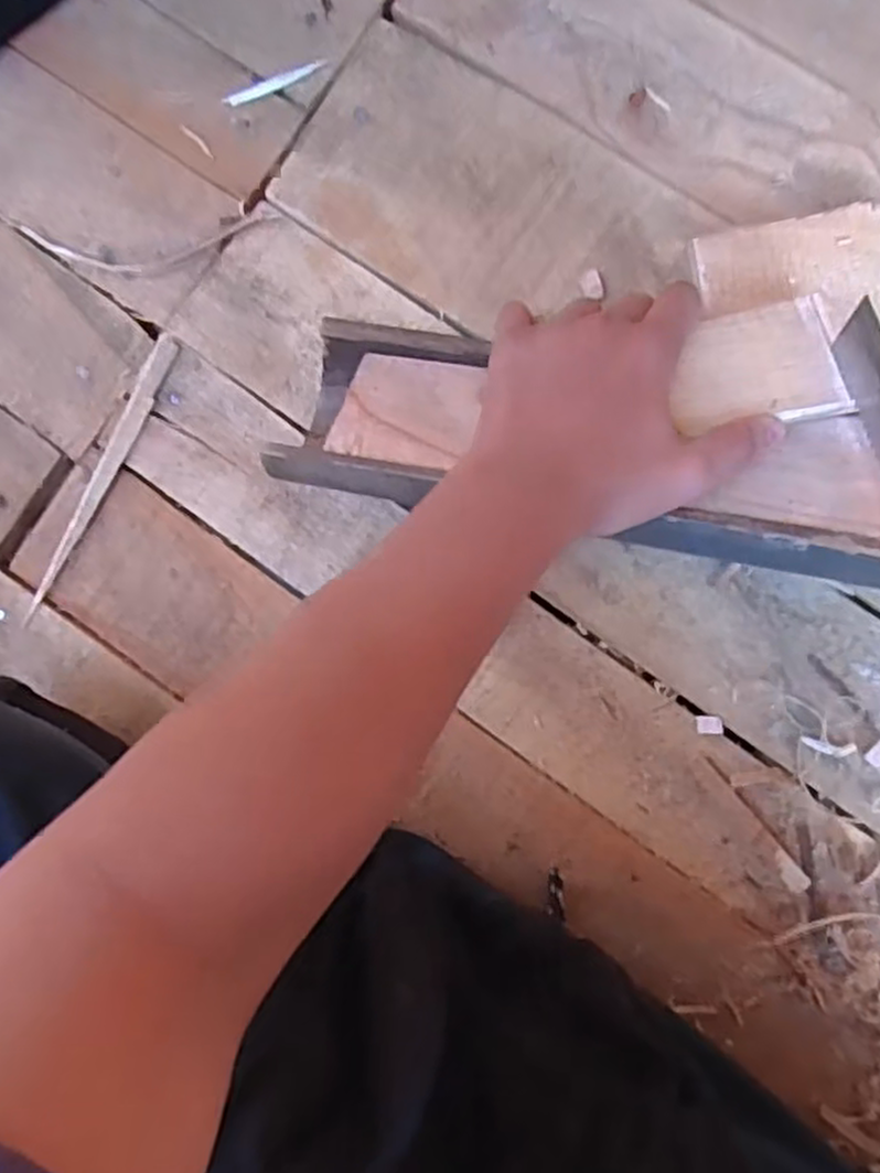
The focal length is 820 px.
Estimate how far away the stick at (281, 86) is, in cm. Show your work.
Edges: (222, 103), (326, 63)
Physical size ≈ 6.1 cm
Size in the image = √((326 − 222)² + (103 − 63)²) = 111 px
Distance = focal length × physical size ÷ size in the image = 820 × 6.1 ÷ 111 = 45.1 cm
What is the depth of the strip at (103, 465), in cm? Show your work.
Edges: (168, 333), (29, 622)
Physical size ≈ 17.8 cm
Size in the image = √((168 − 29)² + (622 − 333)²) = 321 px
Distance = focal length × physical size ÷ size in the image = 820 × 17.8 ÷ 321 = 45.5 cm
